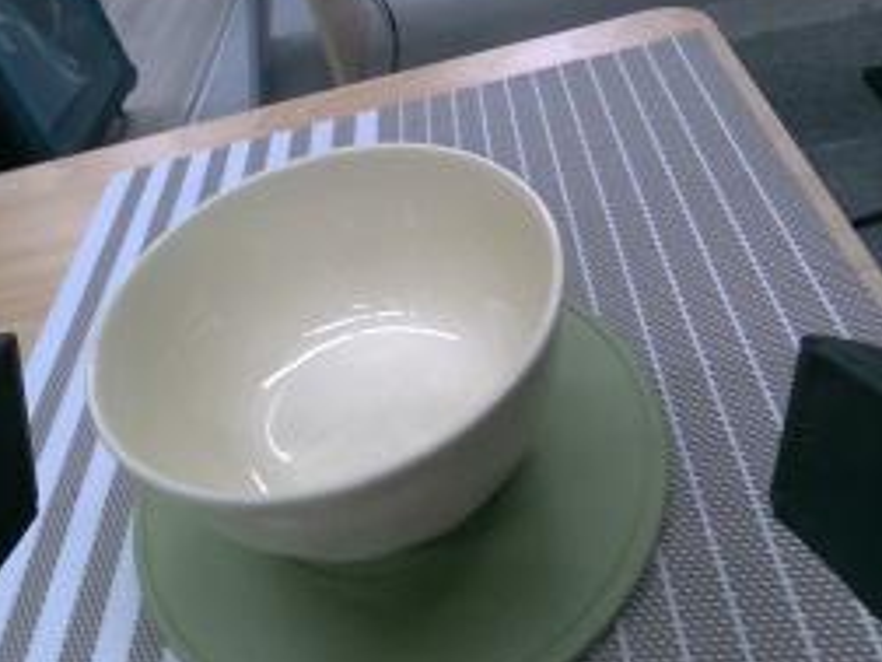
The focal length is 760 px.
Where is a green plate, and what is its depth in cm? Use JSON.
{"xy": [414, 639], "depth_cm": 18.7}
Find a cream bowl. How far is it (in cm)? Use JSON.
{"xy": [320, 348], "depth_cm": 24.9}
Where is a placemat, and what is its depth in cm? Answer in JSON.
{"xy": [708, 267], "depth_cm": 24.6}
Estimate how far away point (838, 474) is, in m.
0.081
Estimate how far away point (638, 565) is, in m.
0.183
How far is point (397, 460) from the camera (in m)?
0.145
